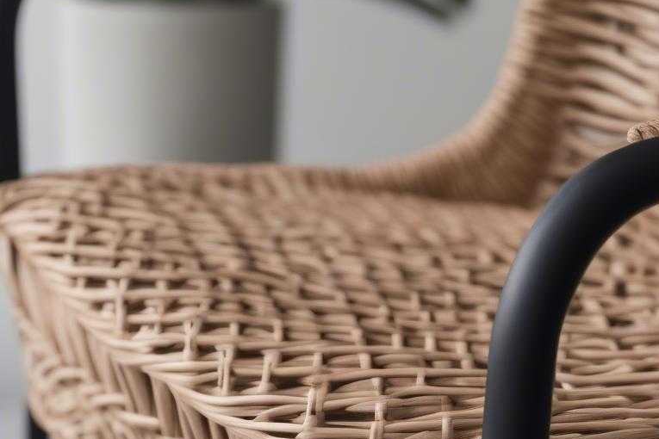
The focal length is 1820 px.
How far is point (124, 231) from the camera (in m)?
1.254
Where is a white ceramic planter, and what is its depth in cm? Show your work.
Position in the image: (168, 80)
Edge pixels: (62, 82), (276, 77)
Span in pixels = √((276 - 62)² + (82 - 77)²) = 214 px
Real span ≈ 23.8 cm
Distance from the camera = focal length × real span / span in pixels = 1820 × 23.8 / 214 = 202.4 cm
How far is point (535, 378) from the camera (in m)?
0.995
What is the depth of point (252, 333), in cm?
114.5
